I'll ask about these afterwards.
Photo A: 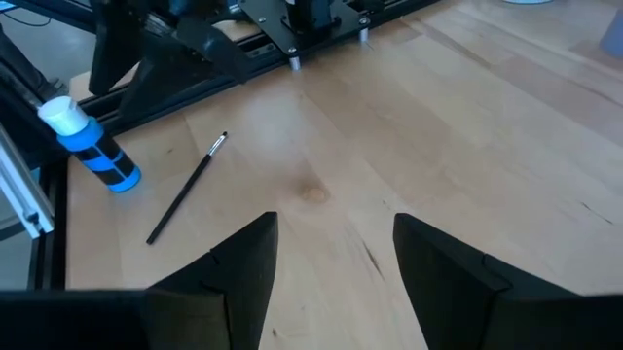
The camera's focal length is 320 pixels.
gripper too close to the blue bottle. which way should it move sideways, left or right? Right
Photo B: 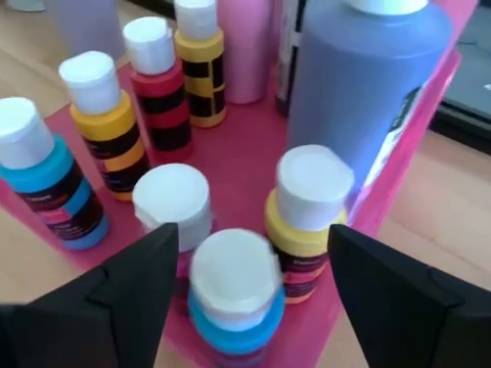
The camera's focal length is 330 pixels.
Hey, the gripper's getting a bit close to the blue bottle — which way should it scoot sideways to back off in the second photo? Left
